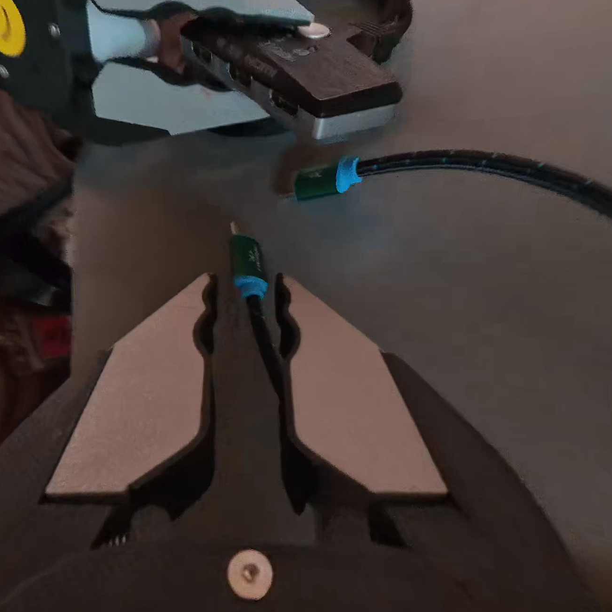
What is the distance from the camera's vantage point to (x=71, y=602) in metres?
0.042

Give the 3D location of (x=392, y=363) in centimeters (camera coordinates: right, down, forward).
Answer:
(2.0, 1.4, 9.7)

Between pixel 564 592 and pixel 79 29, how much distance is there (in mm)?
248

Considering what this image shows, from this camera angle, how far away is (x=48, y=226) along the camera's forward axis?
1.146 metres

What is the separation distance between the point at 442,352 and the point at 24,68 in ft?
0.769

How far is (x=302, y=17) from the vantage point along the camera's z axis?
15.2cm

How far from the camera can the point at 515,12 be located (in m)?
0.202

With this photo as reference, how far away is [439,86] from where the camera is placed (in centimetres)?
20.1

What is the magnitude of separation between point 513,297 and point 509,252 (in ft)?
0.061

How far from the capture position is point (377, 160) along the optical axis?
171 mm

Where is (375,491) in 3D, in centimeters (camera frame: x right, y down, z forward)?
(1.1, 3.1, 6.6)

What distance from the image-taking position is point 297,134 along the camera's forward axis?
0.140 metres

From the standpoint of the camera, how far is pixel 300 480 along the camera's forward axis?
0.073 meters

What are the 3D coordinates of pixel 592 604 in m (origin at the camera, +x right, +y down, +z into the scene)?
(0.037, 0.040, 0.057)

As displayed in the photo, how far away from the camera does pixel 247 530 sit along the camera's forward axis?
15.4 cm

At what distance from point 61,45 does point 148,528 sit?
8.21 inches
